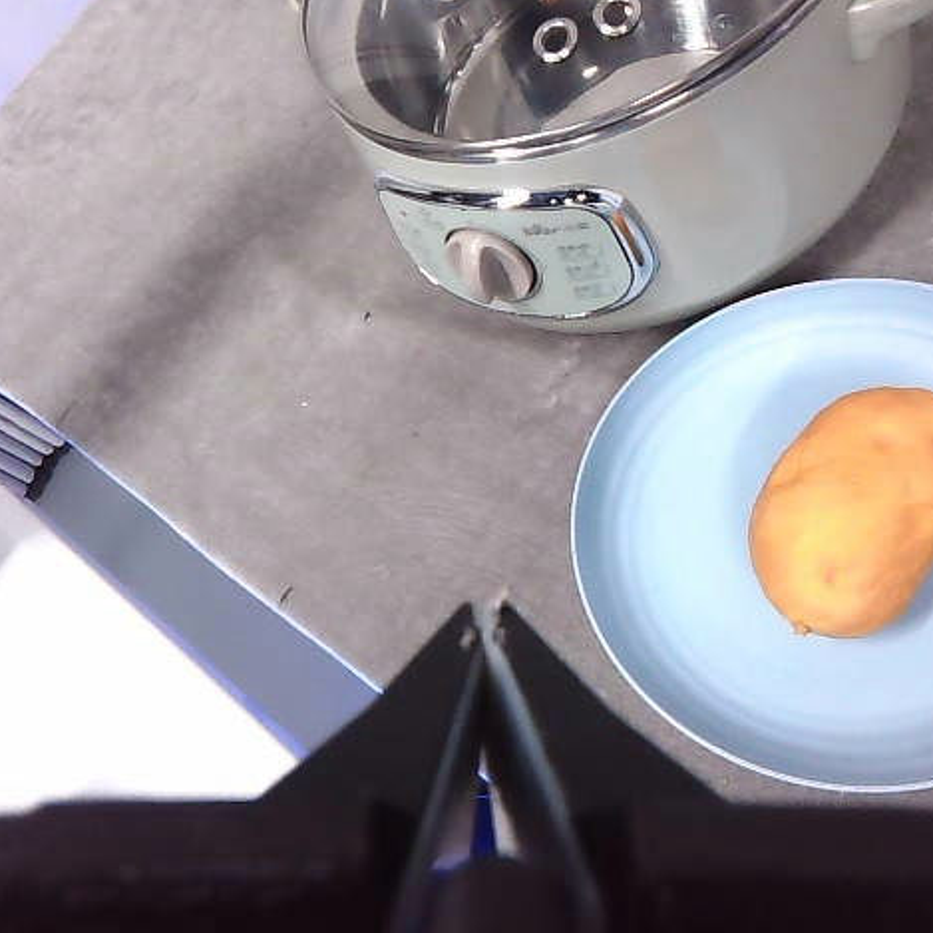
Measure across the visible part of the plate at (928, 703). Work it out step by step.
True size: about 19.7 cm
Opposite edges: (838, 281), (838, 788)
Size in pixels = 788 - 281 = 507 px
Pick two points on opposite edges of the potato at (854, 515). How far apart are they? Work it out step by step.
True size: about 9.3 cm
Opposite edges: (797, 630), (918, 388)
Size in pixels = sqrt((918 - 797)^2 + (630 - 388)^2) = 271 px
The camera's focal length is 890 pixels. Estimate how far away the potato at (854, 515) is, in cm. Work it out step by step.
Depth = focal length * true size / size in pixels = 890 * 9.3 / 271 = 30.5 cm
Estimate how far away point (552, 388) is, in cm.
42.9
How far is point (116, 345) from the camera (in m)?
0.565
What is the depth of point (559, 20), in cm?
46.8
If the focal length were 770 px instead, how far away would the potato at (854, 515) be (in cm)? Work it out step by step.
Depth = focal length * true size / size in pixels = 770 * 9.3 / 271 = 26.4 cm
